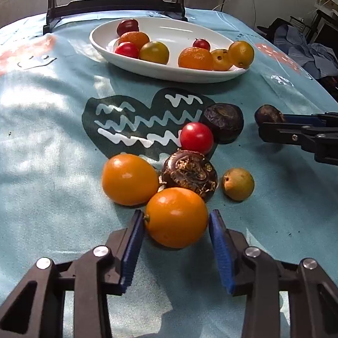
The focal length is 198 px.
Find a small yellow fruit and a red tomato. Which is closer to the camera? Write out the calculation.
Small yellow fruit: at (238, 183), depth ≈ 14.0 cm
Red tomato: at (197, 137), depth ≈ 16.0 cm
Comparison: 14.0 < 16.0
Answer: small yellow fruit
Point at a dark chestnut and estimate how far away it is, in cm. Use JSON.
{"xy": [222, 121], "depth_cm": 18.1}
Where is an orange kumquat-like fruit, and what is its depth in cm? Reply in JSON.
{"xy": [176, 217], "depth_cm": 10.7}
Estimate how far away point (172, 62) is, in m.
0.26
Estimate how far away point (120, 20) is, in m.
0.29
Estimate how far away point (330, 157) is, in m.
0.11
